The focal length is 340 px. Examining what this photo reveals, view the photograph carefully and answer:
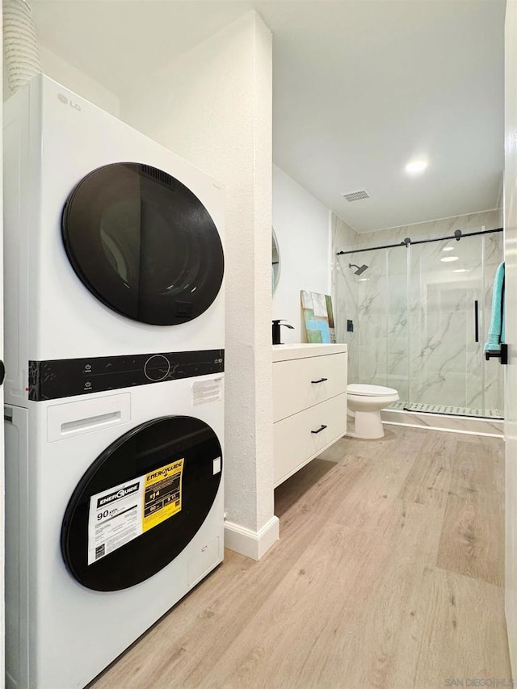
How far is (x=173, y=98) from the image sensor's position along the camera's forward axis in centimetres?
163

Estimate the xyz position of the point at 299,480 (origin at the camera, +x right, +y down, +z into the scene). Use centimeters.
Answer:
(26, 85, 214)

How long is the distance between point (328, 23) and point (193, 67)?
62 cm

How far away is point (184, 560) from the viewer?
115 cm

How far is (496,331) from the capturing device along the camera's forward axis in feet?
3.95

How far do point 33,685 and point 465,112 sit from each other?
3.06m

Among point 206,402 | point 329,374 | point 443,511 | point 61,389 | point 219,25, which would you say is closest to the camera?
point 61,389

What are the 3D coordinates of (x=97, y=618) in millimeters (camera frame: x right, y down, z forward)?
(-421, 716, 894)

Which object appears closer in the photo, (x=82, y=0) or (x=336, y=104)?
(x=82, y=0)

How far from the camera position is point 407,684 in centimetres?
90

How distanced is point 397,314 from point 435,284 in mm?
490

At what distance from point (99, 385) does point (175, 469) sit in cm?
37

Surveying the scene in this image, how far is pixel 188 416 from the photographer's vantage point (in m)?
1.13

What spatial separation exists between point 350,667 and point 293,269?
2505 mm

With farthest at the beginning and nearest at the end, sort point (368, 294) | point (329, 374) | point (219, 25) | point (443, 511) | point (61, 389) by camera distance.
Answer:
1. point (368, 294)
2. point (329, 374)
3. point (443, 511)
4. point (219, 25)
5. point (61, 389)

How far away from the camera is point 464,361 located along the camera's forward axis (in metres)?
3.60

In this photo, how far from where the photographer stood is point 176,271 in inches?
42.6

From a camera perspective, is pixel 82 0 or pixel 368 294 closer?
pixel 82 0

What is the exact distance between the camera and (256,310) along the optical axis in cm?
142

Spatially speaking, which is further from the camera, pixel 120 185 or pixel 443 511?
pixel 443 511

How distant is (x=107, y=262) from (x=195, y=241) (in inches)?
13.4

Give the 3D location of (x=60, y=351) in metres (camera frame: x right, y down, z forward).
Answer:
(-0.47, 0.02, 0.81)

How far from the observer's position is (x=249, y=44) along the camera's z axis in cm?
141
